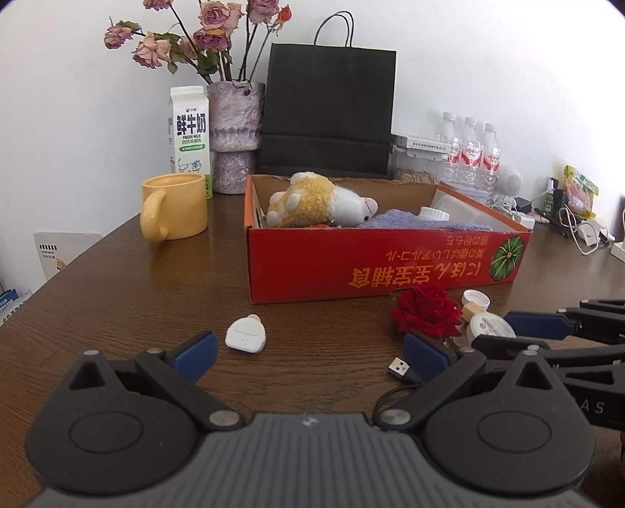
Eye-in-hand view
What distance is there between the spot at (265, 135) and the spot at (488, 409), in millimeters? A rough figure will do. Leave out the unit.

577

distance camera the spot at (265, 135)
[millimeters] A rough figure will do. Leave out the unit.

538

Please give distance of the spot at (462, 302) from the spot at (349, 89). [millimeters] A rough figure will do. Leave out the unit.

448

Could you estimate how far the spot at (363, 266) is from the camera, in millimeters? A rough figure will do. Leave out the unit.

249

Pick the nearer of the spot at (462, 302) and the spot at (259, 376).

spot at (259, 376)

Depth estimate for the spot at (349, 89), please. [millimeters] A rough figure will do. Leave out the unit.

494

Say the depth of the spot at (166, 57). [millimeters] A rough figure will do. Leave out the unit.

388

